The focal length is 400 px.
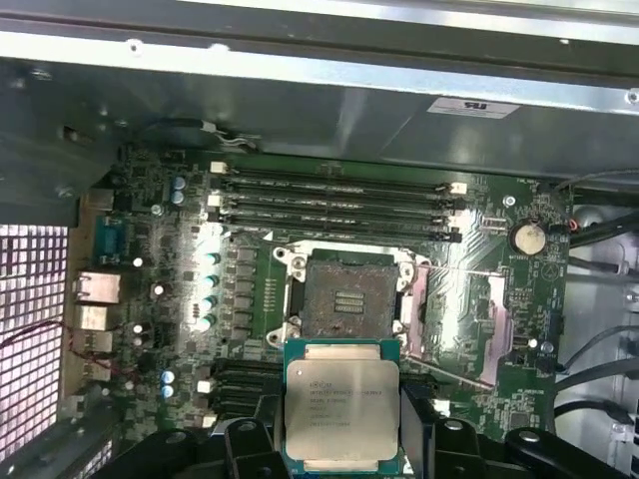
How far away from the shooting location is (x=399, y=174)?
25.7 centimetres

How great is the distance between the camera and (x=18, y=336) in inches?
7.39

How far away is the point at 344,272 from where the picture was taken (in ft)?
0.842

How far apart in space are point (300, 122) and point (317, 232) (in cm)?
8.4

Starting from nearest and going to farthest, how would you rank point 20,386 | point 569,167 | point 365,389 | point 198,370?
1. point 365,389
2. point 20,386
3. point 569,167
4. point 198,370

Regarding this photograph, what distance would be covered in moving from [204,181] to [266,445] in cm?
19.4

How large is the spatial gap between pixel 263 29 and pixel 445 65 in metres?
0.051

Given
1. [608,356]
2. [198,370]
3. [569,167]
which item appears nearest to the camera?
[569,167]

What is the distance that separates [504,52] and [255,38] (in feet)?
0.224

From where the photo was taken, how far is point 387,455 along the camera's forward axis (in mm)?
149

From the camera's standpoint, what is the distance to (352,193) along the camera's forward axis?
257 millimetres

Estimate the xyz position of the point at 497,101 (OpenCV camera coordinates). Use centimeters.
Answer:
(5.0, -4.0, 11.0)

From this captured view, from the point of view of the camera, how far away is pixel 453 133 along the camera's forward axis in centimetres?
18.3

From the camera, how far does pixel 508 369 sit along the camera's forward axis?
264mm

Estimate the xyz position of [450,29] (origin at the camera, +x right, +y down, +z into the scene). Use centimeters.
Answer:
(3.6, -5.9, 10.7)

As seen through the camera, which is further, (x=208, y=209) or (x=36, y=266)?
(x=208, y=209)

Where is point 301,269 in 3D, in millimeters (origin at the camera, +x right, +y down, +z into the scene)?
(-11, 16, 257)

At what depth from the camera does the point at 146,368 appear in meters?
0.259

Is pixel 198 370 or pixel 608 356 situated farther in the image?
pixel 608 356

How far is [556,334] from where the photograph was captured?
0.861 ft

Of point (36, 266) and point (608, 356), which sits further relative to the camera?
point (608, 356)

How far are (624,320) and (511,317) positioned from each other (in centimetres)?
9.1

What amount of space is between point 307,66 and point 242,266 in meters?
0.166
